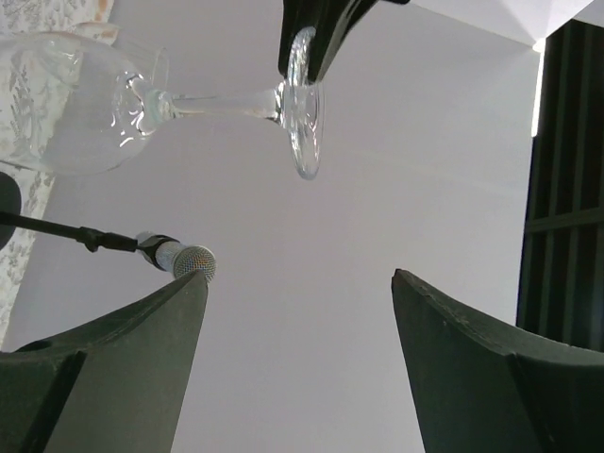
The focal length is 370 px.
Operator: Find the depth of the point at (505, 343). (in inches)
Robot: 3.0 in.
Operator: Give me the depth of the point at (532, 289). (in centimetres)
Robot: The depth is 241.8 cm.
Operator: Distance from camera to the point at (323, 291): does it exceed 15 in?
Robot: yep
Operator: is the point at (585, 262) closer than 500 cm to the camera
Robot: yep
